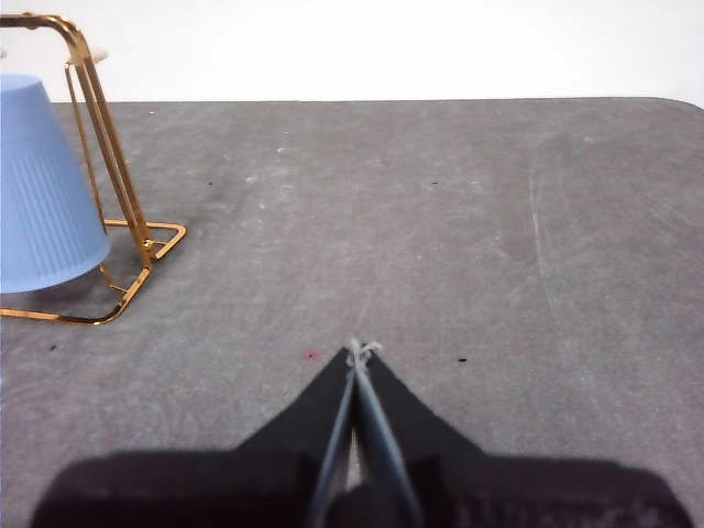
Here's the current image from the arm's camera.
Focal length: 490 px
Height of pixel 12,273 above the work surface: 2.1 inches
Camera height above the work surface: 8.4 inches
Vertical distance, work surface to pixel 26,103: 5.4 inches
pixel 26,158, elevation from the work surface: 4.4 inches
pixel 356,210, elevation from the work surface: 0.0 inches
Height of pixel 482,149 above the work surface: 0.0 inches
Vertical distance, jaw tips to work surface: 4.5 inches
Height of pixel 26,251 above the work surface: 2.6 inches
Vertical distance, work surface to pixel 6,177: 4.2 inches
